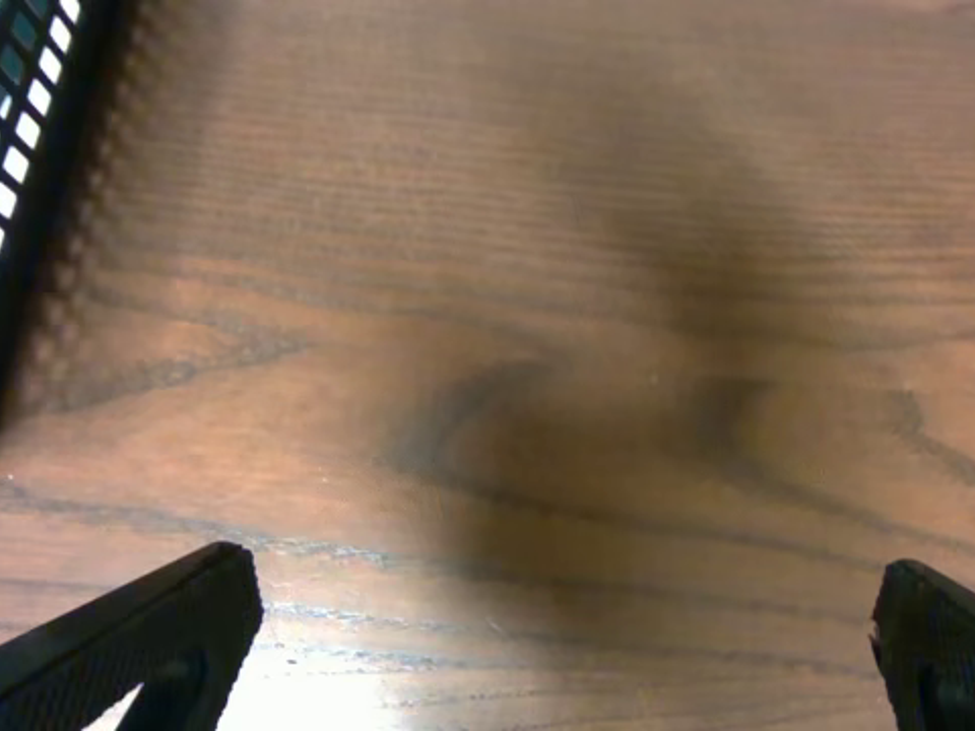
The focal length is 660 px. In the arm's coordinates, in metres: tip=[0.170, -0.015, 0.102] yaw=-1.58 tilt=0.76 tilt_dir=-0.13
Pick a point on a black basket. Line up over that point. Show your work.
Black basket: at (9, 49)
Where the gripper would land: (518, 594)
Gap right in the image ≈ -0.161 m
Gap up in the image ≈ 0.156 m
Image right, in the arm's axes = (cos(yaw), sin(yaw)) = (cos(-1.58), sin(-1.58)) = (-0.009, -1.000)
Image up, in the arm's axes = (-sin(yaw), cos(yaw)) = (1.000, -0.009)
Move = gap right × image right + gap up × image up = -0.161 × (-0.009, -1.000) + 0.156 × (1.000, -0.009) = (0.157, 0.160) m
Goal = tip + move = (0.170, -0.015) + (0.157, 0.160) = (0.327, 0.145) m
Distance to move = √(0.157² + 0.160²) = 0.224 m
Lined up before moving (within 0.02 m)? 0.224 ≥ 0.02, so no
